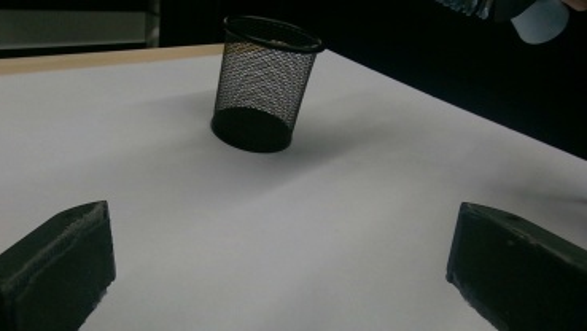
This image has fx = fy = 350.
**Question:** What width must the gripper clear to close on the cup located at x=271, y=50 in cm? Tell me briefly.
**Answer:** For the cup located at x=271, y=50, the width is 7.5 centimeters.

